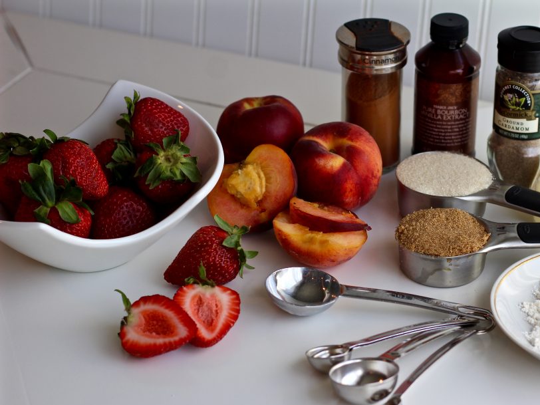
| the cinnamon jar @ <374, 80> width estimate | 4.4 cm |
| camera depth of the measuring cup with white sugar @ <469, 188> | 76.1 cm |
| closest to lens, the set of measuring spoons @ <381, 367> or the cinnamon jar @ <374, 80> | The set of measuring spoons |
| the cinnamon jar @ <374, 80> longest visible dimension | 11.5 cm |
